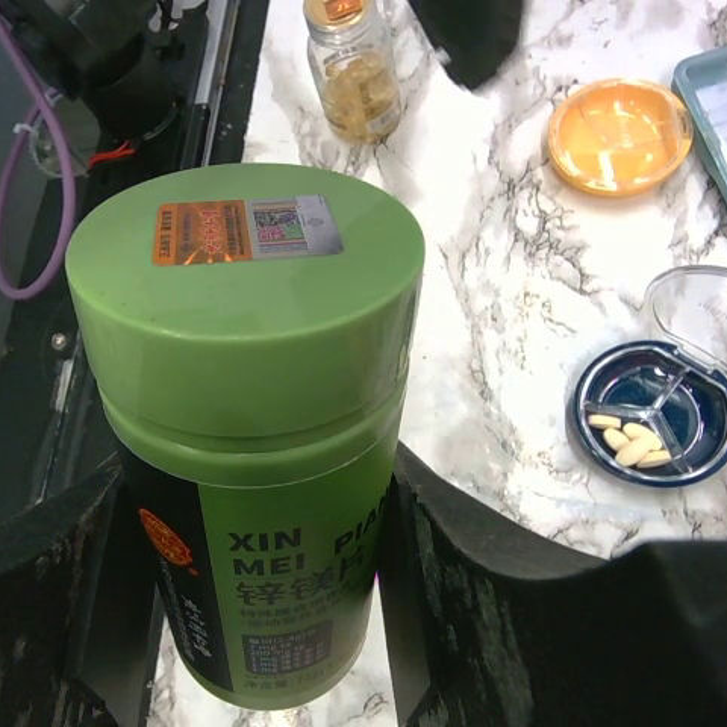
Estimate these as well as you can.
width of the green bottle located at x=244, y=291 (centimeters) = 4
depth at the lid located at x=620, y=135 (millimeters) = 343
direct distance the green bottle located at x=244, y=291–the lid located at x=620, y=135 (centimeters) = 36
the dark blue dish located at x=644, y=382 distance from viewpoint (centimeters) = 30
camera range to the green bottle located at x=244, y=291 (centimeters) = 7
